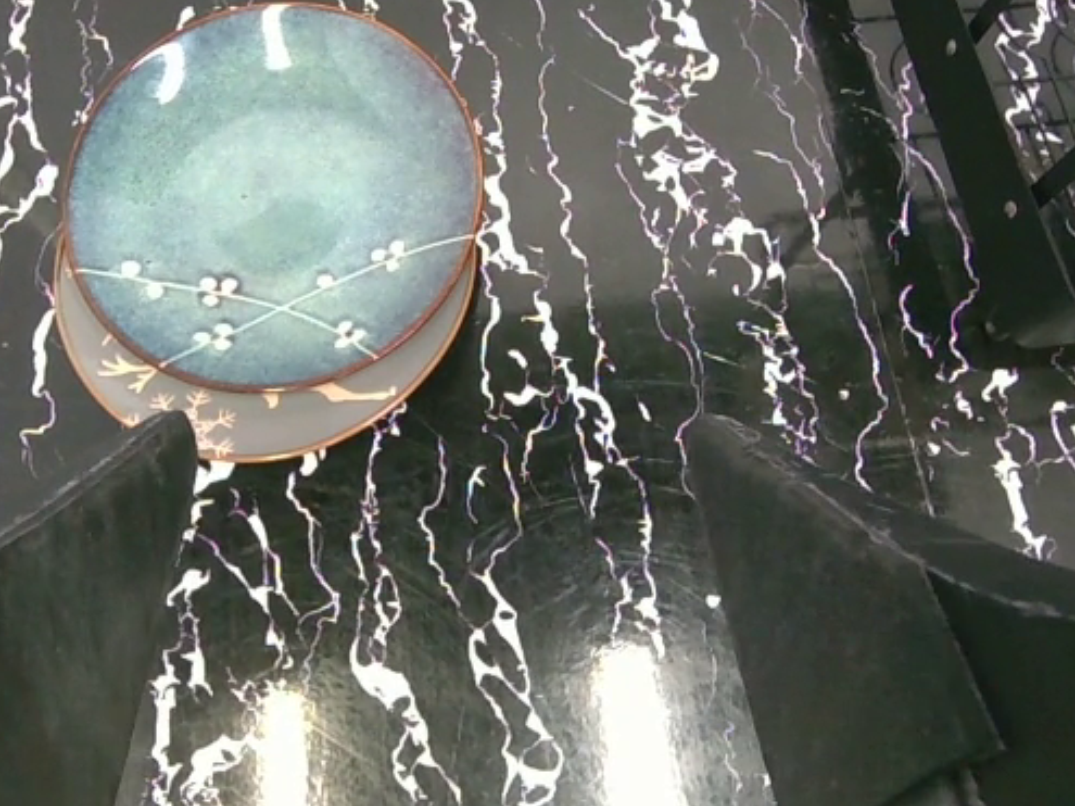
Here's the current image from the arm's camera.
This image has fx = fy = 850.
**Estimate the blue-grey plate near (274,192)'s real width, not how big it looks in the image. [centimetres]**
20.8 centimetres

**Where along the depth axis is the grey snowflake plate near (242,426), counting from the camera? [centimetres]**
40.1 centimetres

